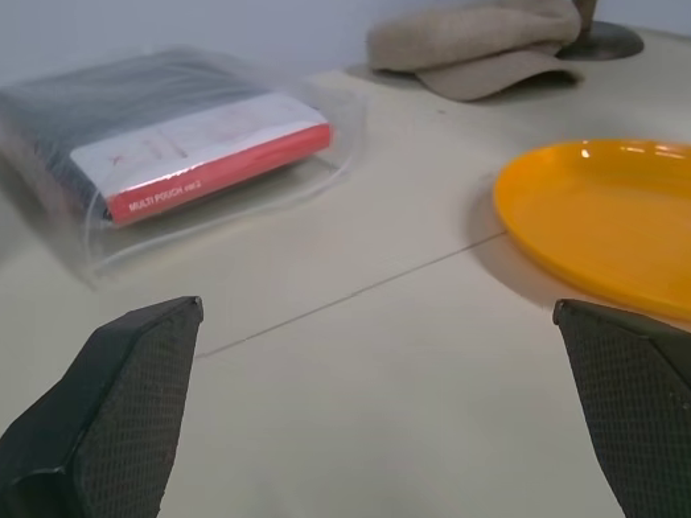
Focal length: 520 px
Prompt: the camera and the surface at [110, 365] less than 0.1 metres apart? Write 1 for yes and 0 for no.
Response: 1

Prompt: Check the photo: how much farther is the surface at [522, 209] than the surface at [283, 514]? (in metres)
Response: 0.157 metres

Prompt: How far into the scene is the surface at [5, 159], counting from the camera? (in metres)
Response: 0.431 metres

Prompt: How far off is the surface at [153, 509] from whoever took this picture? (in metres)
Response: 0.073 metres

Prompt: Say the depth of the surface at [567, 188]. (in metres)
Response: 0.357 metres

Prompt: depth of the surface at [492, 169]
(in metres)
Response: 0.390 metres

